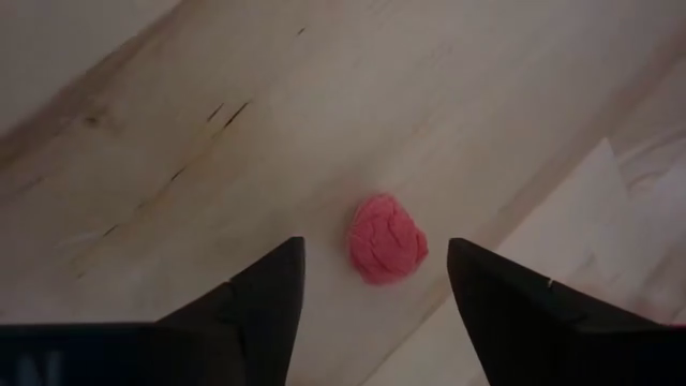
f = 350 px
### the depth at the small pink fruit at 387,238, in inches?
4.8 inches

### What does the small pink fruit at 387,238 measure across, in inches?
1.1 inches

